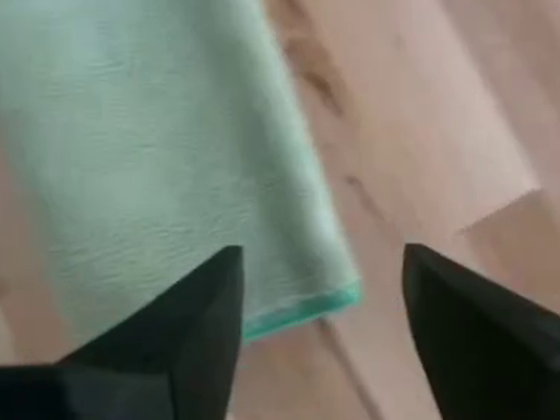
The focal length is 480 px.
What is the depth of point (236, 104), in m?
0.16
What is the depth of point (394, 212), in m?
0.16
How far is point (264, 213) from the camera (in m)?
0.16
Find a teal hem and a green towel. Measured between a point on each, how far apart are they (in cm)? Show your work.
Teal hem: at (308, 309), depth ≈ 15.8 cm
Green towel: at (117, 31), depth ≈ 15.8 cm
Difference in the image plane ≈ 11.2 cm
Depth difference = 15.8 - 15.8 = 0.0 cm
Distance = √(difference in the image plane² + depth difference²) = √(11.2² + 0.0²) = 11.2 cm
